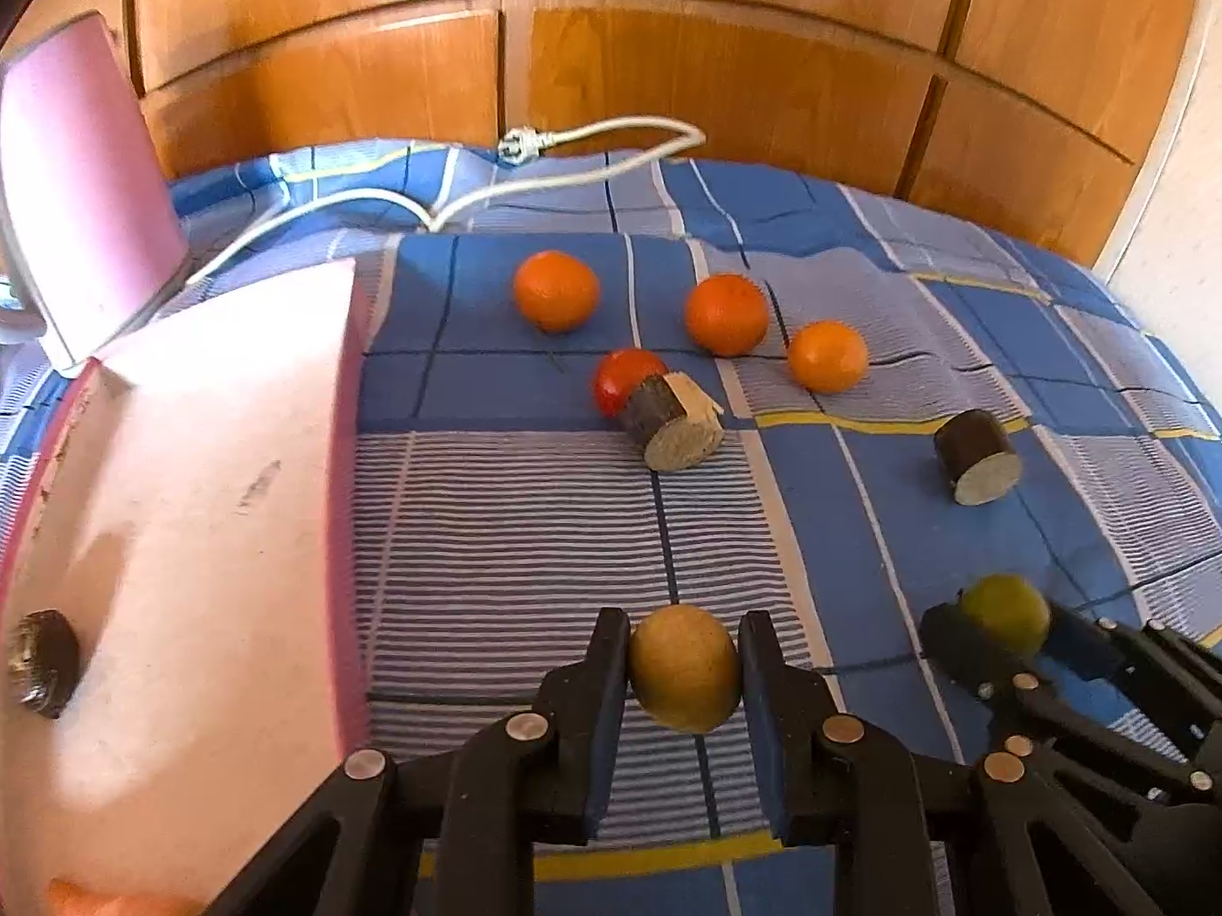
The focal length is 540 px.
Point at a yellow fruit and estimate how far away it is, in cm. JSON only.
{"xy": [683, 661], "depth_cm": 10.8}
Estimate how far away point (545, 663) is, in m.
0.142
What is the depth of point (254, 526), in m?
0.147
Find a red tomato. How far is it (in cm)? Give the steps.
Location: (624, 369)
Edge pixels: (595, 399), (650, 352)
Apparent span = sqrt((650 - 595)^2 + (399 - 352)^2) = 72 px
Physical span ≈ 2.8 cm
Depth = focal length * physical span / apparent span = 540 * 2.8 / 72 = 21.0 cm
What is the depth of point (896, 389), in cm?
25.1
